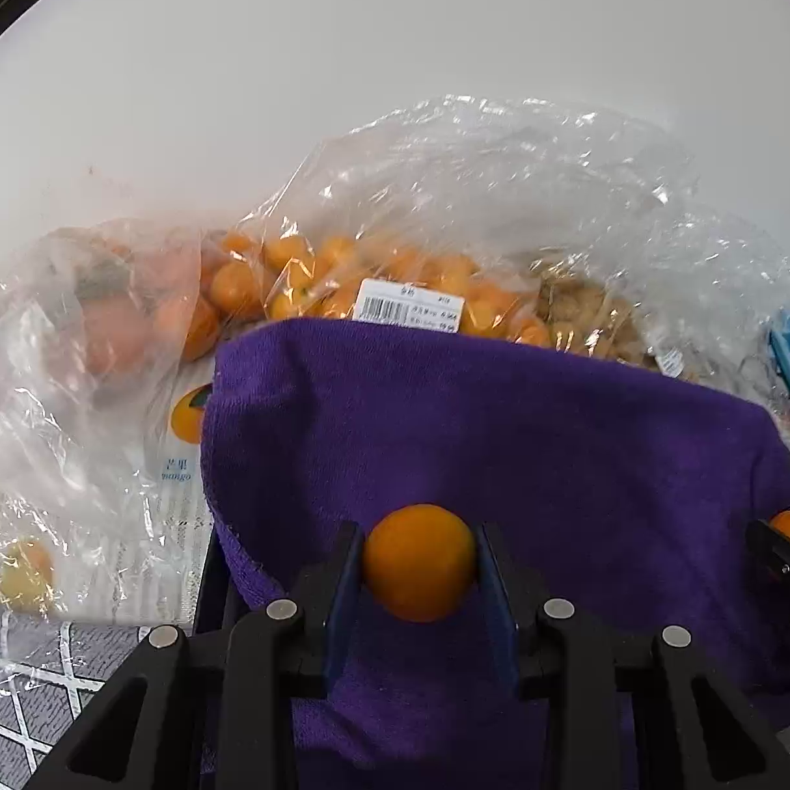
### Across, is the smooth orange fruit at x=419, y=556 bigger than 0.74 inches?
Yes

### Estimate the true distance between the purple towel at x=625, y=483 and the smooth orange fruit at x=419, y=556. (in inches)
Roughly 5.7 inches

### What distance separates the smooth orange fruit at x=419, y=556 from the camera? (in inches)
Roughly 3.9 inches

